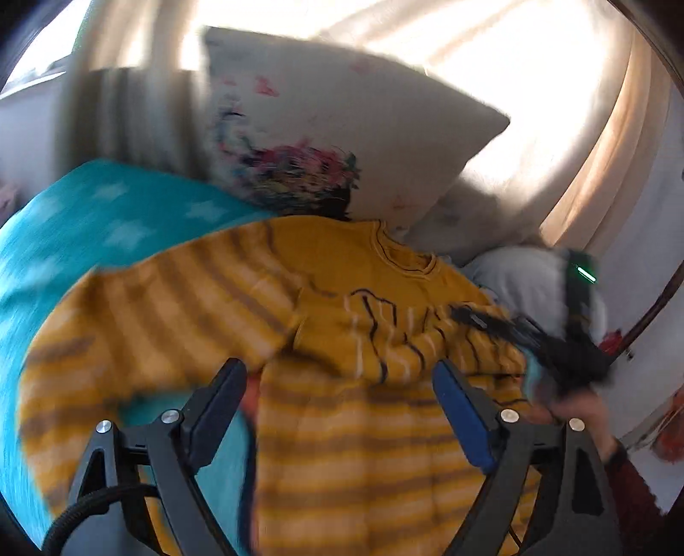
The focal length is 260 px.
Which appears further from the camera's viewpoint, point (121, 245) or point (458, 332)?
point (458, 332)

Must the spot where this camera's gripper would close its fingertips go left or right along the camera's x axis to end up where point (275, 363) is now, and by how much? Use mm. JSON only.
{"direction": "left", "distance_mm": 49}

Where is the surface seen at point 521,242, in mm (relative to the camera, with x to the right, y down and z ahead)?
(419, -110, 496)

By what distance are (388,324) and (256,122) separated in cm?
25.9

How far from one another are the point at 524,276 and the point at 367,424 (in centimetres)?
43.7

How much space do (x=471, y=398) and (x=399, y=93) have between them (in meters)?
0.260

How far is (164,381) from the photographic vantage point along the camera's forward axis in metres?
0.137

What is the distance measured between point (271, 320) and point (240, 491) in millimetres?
132

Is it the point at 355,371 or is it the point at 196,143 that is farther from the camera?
the point at 196,143

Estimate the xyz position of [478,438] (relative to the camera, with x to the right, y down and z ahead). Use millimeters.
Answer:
(44, 48, 66)

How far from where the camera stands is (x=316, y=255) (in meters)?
0.313

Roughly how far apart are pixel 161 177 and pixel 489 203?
56.2 cm

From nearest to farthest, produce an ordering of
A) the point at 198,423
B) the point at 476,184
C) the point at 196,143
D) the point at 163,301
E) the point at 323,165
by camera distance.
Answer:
the point at 198,423, the point at 163,301, the point at 323,165, the point at 196,143, the point at 476,184

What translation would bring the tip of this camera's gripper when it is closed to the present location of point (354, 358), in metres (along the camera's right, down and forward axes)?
(0.012, 0.022, 0.084)

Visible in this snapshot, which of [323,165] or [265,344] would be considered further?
[323,165]

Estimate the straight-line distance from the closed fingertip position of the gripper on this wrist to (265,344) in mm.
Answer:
83

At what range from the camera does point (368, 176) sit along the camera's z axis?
0.285 metres

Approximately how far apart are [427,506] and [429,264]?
1.150 ft

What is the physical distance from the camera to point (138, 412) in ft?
0.398

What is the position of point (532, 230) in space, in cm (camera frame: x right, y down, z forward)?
(43.3, -13.4, 46.5)

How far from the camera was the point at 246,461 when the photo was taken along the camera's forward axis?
139 millimetres

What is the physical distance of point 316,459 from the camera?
0.149m

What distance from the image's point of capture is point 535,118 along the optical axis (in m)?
0.275

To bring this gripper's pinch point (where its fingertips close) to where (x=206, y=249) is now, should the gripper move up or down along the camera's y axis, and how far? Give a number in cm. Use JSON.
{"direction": "up", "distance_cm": 7.4}

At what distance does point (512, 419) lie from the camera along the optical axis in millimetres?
64

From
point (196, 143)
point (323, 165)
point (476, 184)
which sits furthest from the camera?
point (476, 184)

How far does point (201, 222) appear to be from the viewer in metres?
0.281
